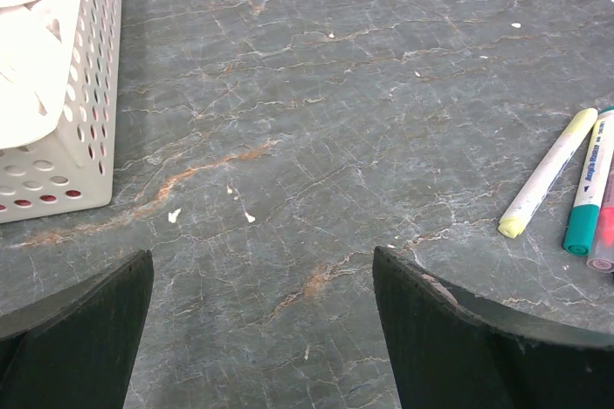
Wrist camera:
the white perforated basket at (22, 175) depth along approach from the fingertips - 5.7 centimeters
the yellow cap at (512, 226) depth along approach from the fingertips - 4.8 centimeters
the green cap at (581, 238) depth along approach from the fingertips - 3.9 centimeters
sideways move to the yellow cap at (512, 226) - 14.3 centimeters right
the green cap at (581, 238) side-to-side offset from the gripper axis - 17.9 centimeters right
